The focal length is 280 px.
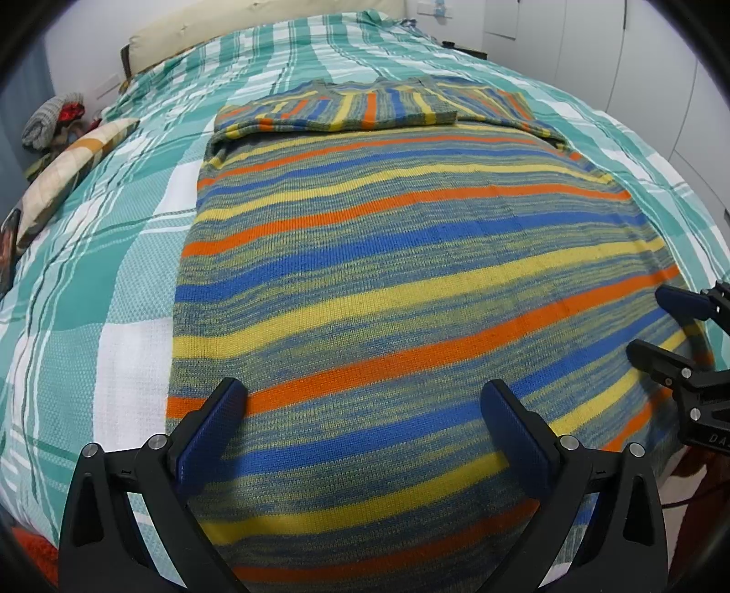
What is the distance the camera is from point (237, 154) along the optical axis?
0.192m

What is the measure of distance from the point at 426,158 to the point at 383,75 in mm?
313

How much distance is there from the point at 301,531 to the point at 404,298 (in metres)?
0.096

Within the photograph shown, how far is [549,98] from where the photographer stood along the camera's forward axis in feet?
1.069

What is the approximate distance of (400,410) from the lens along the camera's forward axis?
89 millimetres

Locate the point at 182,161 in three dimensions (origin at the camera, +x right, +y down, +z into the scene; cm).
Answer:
(-17.1, -13.5, 20.5)

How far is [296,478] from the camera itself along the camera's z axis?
0.078 meters

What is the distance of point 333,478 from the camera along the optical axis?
0.256 feet

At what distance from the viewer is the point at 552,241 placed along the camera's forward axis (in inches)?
4.99

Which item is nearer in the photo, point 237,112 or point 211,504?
point 211,504

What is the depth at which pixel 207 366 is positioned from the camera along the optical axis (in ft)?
0.325

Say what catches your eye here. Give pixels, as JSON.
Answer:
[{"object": "bed", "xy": [91, 255]}]

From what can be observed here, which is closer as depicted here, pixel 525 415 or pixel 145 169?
pixel 525 415

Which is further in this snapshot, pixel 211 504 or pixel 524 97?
pixel 524 97

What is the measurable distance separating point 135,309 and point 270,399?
9.4 cm

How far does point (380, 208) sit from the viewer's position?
141 millimetres

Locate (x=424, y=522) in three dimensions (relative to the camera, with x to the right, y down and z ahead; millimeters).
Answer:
(21, 71, 69)
